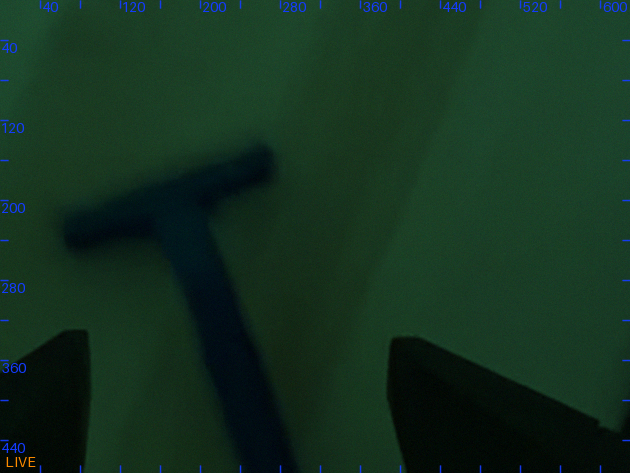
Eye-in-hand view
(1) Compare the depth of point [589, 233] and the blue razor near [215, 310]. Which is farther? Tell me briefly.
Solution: Farther: point [589, 233]
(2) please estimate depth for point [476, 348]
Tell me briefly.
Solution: Its depth is about 6.3 inches.
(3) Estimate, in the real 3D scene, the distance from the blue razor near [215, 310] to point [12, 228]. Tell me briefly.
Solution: Around 1.7 inches, point to point.
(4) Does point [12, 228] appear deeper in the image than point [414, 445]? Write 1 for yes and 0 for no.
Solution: 1
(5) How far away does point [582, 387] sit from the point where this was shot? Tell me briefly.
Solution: The camera is 6.7 inches from point [582, 387].
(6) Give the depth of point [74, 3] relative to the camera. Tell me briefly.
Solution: The depth is 5.1 inches.
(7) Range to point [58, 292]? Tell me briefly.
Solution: It's 5.1 inches away.
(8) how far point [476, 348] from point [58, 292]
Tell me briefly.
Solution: Best guess: 3.5 inches.
